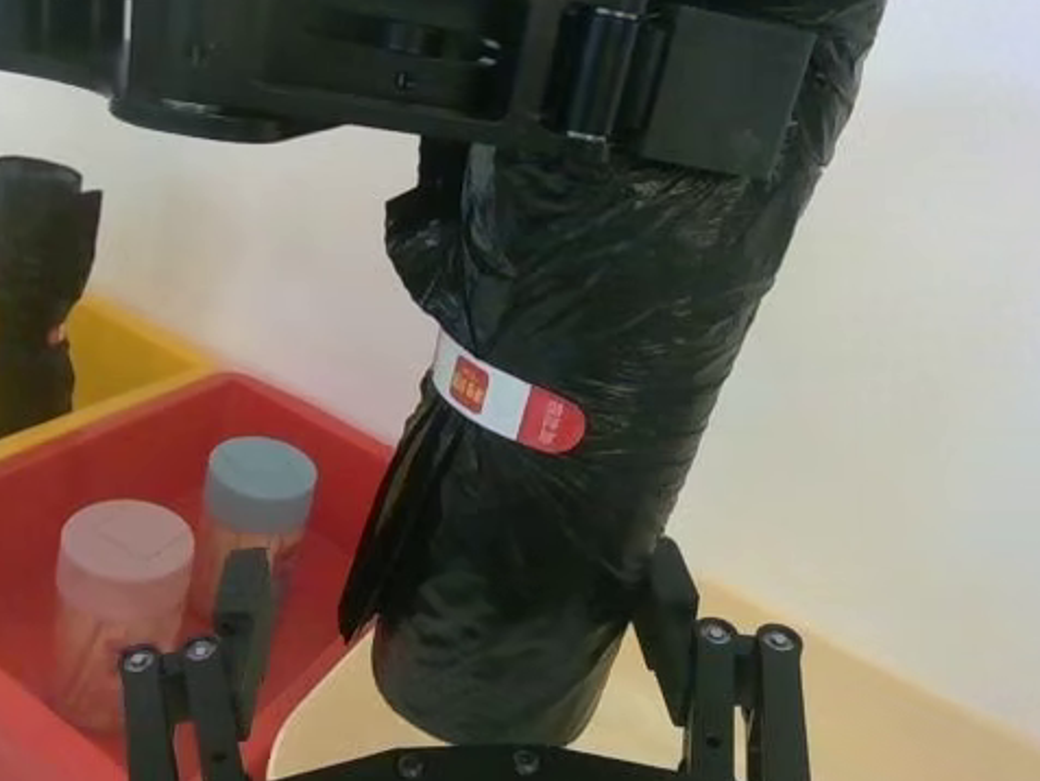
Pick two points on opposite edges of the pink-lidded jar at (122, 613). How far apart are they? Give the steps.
Actual size ≈ 8.8 cm
Endpoints: (118, 728), (127, 501)
Size in pixels = √((127 - 118)² + (728 - 501)²) = 227 px
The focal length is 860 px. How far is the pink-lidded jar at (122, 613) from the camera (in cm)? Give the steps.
Distance from the camera = focal length · actual size / size in pixels = 860 · 8.8 / 227 = 33.3 cm
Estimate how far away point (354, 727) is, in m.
0.336
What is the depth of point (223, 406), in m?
0.492
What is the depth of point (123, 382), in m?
0.525
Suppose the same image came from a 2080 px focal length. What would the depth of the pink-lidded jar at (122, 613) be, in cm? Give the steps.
Distance from the camera = focal length · actual size / size in pixels = 2080 · 8.8 / 227 = 80.6 cm
